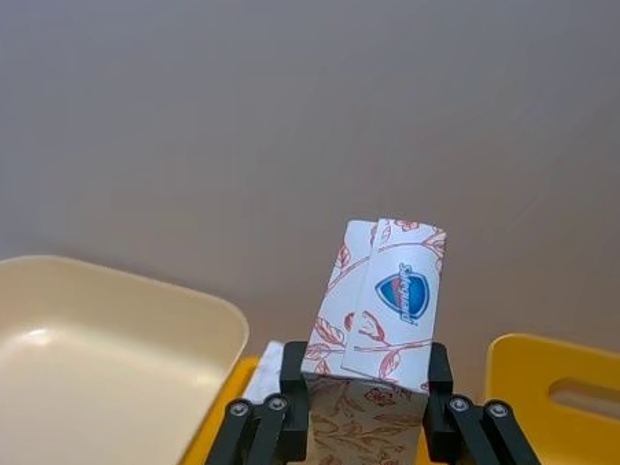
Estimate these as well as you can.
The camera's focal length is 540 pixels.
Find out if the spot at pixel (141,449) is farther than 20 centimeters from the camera Yes.
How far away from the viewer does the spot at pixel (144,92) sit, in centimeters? About 40.8 centimeters from the camera.
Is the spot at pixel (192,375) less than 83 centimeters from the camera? Yes.
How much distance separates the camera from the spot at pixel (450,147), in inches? The spot at pixel (450,147) sits about 14.2 inches away.
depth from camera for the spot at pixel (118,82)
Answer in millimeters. Depth: 411 millimeters.
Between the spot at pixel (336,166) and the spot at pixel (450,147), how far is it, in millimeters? 81 millimeters or so.
